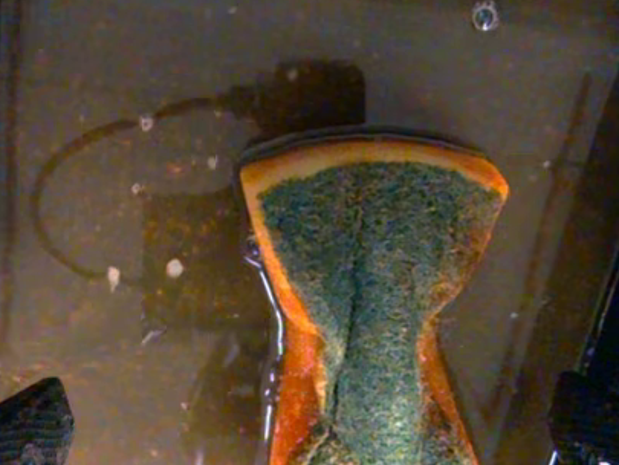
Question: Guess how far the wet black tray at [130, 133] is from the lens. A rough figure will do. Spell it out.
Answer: Twelve centimetres

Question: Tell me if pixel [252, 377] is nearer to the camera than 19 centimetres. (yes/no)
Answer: Yes

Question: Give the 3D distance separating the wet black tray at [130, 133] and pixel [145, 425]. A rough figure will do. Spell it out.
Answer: Eight centimetres

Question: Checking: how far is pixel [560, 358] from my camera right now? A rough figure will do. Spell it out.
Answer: Thirteen centimetres

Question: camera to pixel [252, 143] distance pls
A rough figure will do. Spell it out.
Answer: Twelve centimetres

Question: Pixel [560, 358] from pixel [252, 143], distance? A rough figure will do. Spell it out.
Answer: Ten centimetres

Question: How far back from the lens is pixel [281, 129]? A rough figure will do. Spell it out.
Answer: Twelve centimetres

